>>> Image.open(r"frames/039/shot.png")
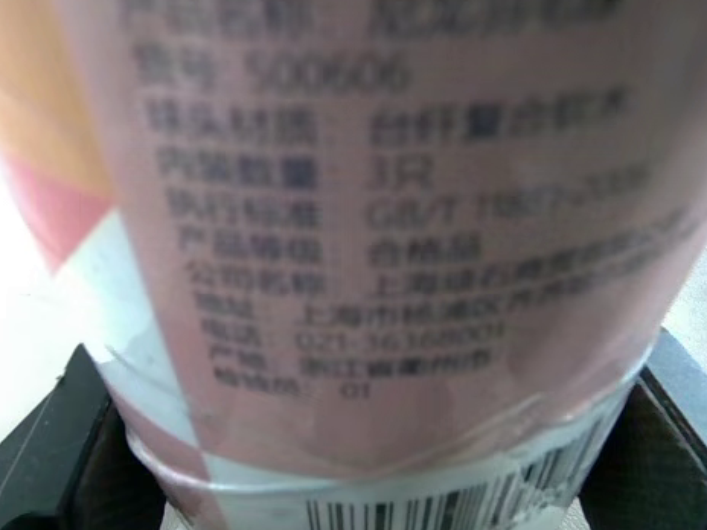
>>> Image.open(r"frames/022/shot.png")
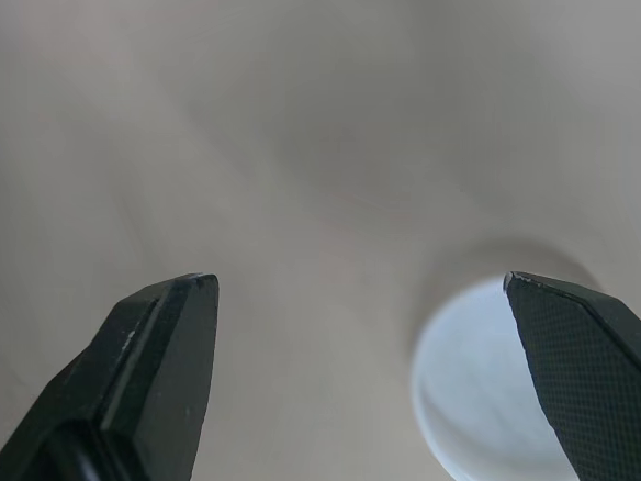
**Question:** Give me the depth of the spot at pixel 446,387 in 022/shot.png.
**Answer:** 13.5 cm

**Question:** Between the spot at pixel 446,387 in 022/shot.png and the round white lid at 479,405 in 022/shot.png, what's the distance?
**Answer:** 1.1 cm

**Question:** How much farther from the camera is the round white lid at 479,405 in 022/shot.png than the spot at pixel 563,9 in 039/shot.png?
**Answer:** 9.7 cm

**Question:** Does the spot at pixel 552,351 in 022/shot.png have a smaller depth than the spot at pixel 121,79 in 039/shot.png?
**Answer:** no

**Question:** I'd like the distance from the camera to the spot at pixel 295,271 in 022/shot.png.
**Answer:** 14.6 cm

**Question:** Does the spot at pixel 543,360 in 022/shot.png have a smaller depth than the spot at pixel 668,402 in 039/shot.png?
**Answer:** no

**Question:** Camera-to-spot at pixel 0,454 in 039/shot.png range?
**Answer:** 6.0 cm

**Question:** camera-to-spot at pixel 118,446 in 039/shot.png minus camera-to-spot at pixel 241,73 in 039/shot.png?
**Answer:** 2.6 cm

